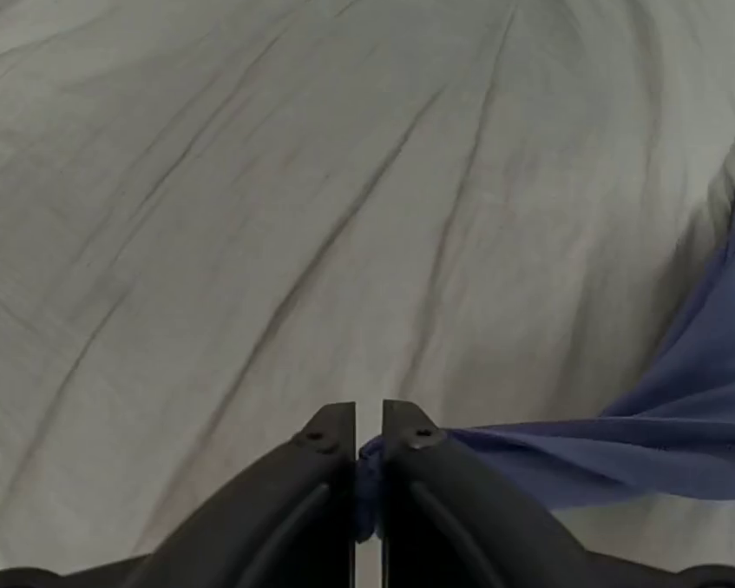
Compute the depth difference, the point at 377,22 minus the point at 462,397.
(a) 33 mm
(b) 57 mm
Answer:
b
The point at 252,238 closer than 100 mm to the lens?
(a) No
(b) Yes
Answer:
a
Of the point at 173,52 and the point at 474,571, which lies nearer to the camera?
(a) the point at 173,52
(b) the point at 474,571
Answer:
b
How far away from the viewer does the point at 659,155 sit?
(a) 154 mm
(b) 233 mm
Answer:
b
